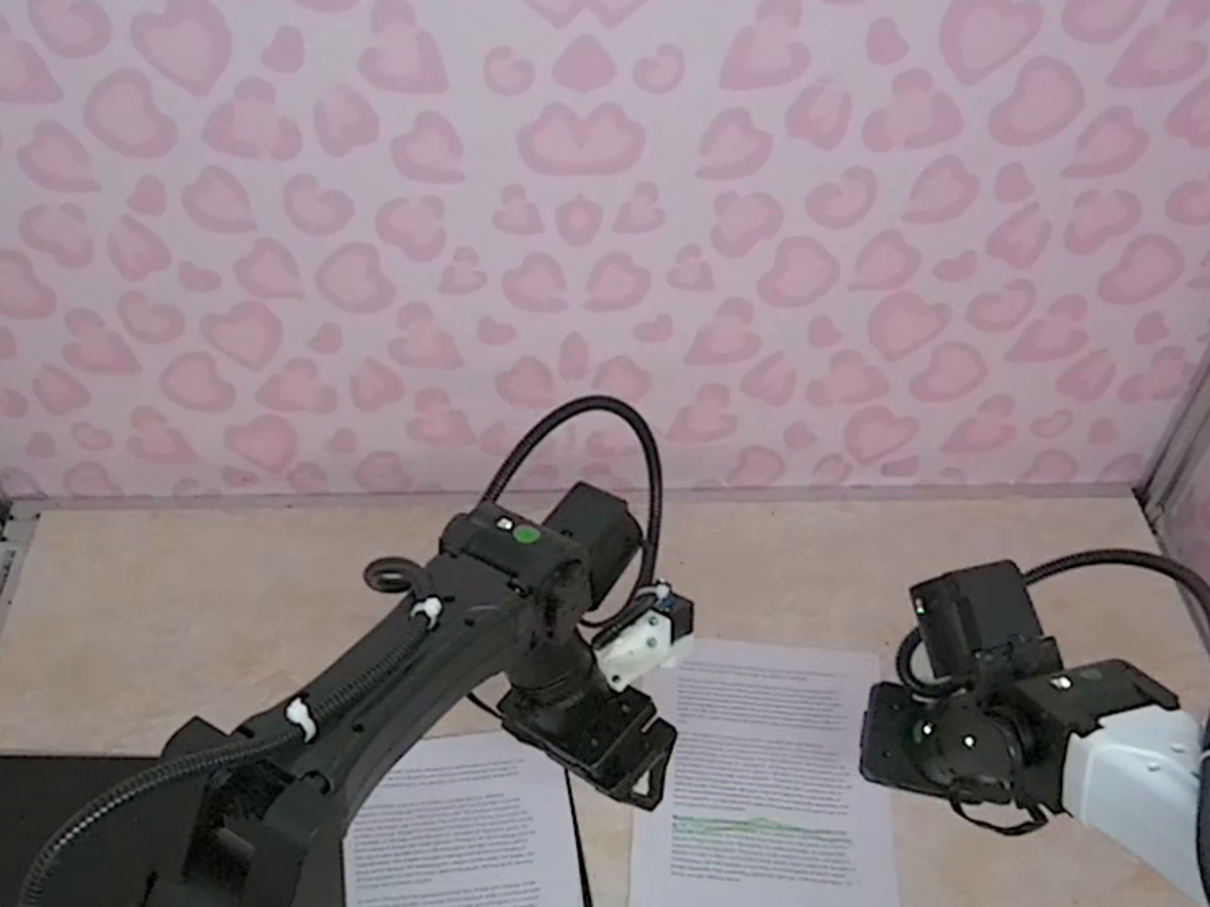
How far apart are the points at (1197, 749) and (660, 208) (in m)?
0.630
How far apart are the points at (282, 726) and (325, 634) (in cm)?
54.6
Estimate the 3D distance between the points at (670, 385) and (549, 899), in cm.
49.8
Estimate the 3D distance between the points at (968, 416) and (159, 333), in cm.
77.3
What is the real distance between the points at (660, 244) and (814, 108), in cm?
16.3
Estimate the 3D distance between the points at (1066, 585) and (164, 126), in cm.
74.8
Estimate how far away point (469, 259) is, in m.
1.060
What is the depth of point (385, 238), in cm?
104.3
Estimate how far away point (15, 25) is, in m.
0.903
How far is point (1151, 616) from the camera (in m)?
1.154
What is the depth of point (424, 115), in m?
0.963
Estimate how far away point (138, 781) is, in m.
0.506
